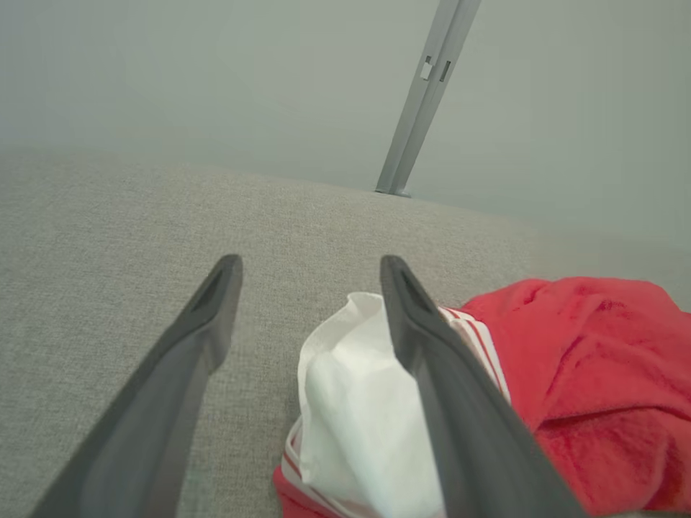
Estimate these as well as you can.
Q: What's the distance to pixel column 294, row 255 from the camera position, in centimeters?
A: 27.7 centimeters
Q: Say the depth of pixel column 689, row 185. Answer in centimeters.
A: 87.2 centimeters
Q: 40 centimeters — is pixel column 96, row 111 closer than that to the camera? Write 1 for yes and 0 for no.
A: 0
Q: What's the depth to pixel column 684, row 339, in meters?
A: 0.236 meters
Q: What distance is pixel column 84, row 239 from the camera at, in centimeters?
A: 22.9 centimeters
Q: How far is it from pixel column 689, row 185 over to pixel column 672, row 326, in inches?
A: 34.7 inches
